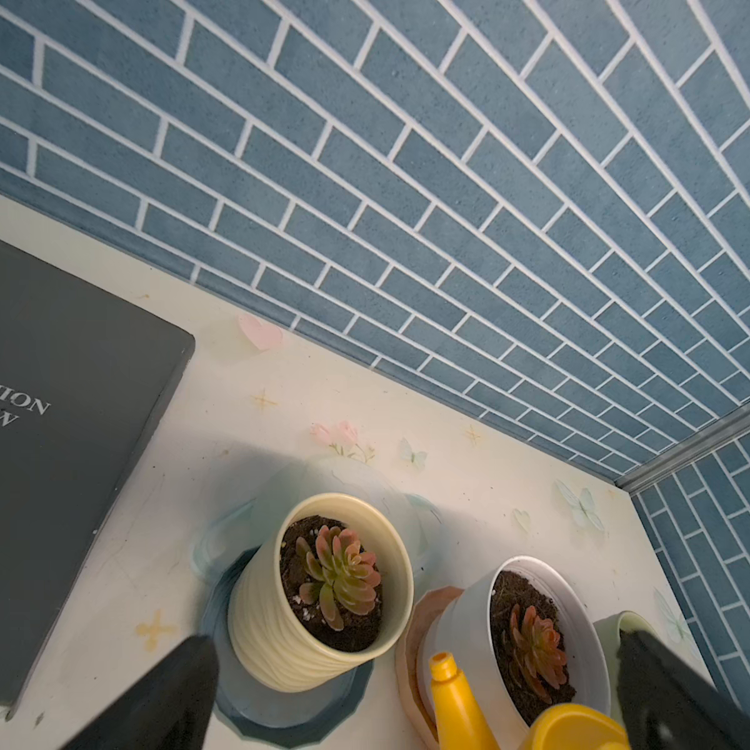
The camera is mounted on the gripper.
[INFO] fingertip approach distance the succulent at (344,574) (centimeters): 13.7
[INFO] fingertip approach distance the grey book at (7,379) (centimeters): 19.6
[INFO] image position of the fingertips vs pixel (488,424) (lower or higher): lower
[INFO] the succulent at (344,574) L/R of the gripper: left
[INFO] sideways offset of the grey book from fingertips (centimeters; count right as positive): -27.8
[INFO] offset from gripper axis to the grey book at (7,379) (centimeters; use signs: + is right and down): (-27.8, 2.9)
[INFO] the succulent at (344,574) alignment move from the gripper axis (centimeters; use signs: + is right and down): (-4.9, 13.7)
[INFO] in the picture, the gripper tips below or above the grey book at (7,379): below
